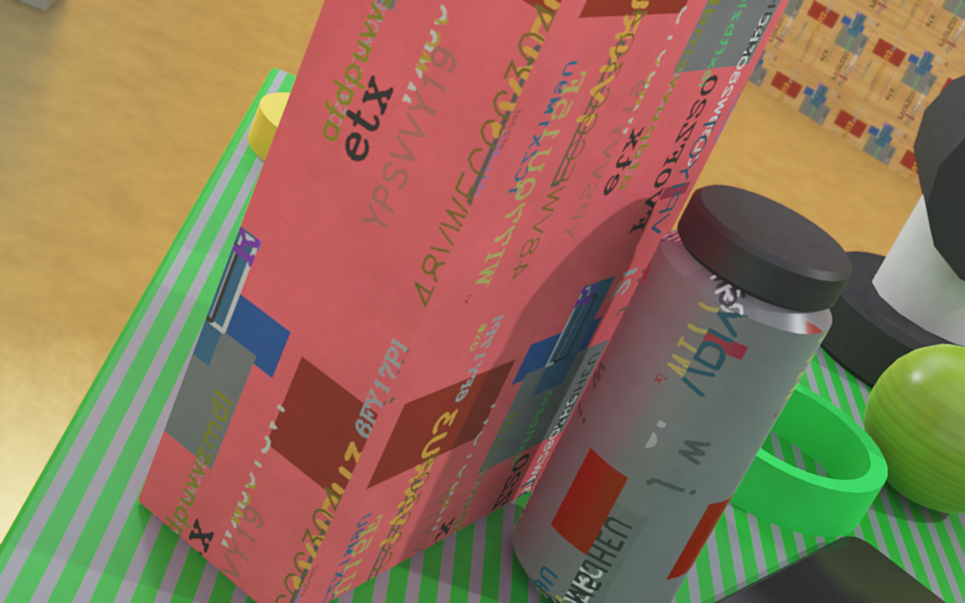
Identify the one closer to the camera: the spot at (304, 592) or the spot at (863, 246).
The spot at (304, 592)
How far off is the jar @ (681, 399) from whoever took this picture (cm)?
48.5 centimeters
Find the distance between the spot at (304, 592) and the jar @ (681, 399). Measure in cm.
12.9 centimeters
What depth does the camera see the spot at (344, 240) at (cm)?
42.7 centimeters
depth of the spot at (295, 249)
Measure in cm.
43.6 centimeters
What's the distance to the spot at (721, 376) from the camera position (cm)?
47.9 centimeters
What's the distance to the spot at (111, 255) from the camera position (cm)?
194.6 centimeters
